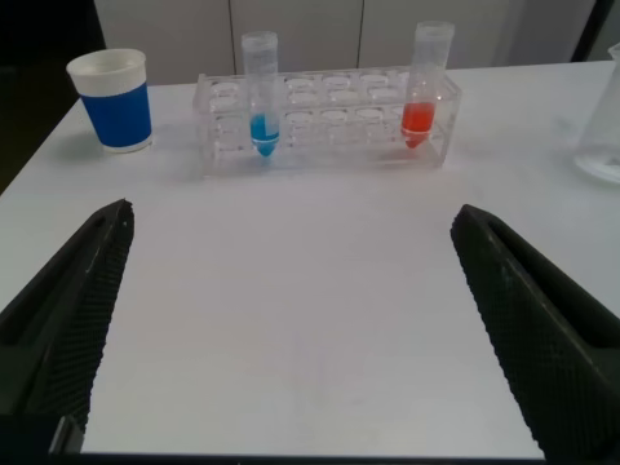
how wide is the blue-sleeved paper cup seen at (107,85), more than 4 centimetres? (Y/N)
Y.
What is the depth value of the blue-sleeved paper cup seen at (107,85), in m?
0.405 metres.
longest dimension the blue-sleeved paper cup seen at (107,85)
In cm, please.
10.6 centimetres.
